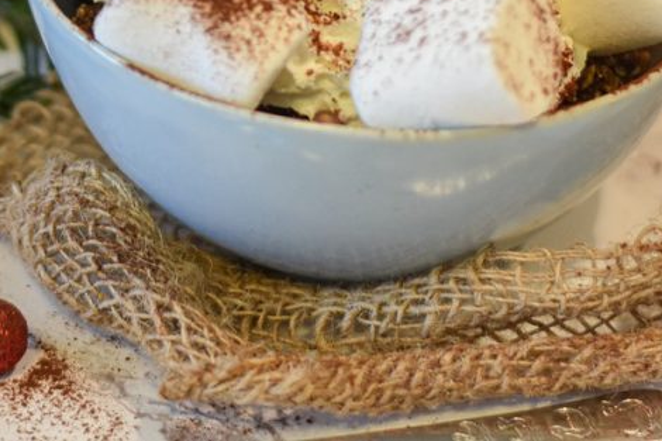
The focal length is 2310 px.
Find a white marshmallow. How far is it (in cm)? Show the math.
Position in the image: (461, 55)
Endpoints: (352, 73), (565, 37)
Apparent size = sqrt((565 - 352)^2 + (73 - 37)^2) = 216 px
Real size: about 3.6 cm
Distance = focal length * real size / apparent size = 2310 * 3.6 / 216 = 38.5 cm
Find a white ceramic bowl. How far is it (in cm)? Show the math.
Position in the image: (333, 165)
Endpoints: (62, 81), (585, 195)
Apparent size = sqrt((585 - 62)^2 + (195 - 81)^2) = 535 px
Real size: about 9.4 cm
Distance = focal length * real size / apparent size = 2310 * 9.4 / 535 = 40.6 cm
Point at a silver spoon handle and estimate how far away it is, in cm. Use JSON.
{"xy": [555, 421], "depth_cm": 40.7}
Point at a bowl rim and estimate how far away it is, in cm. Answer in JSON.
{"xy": [351, 131], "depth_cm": 38.8}
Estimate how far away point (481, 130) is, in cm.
38.6
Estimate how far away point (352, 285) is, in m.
0.436
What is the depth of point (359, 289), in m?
0.433
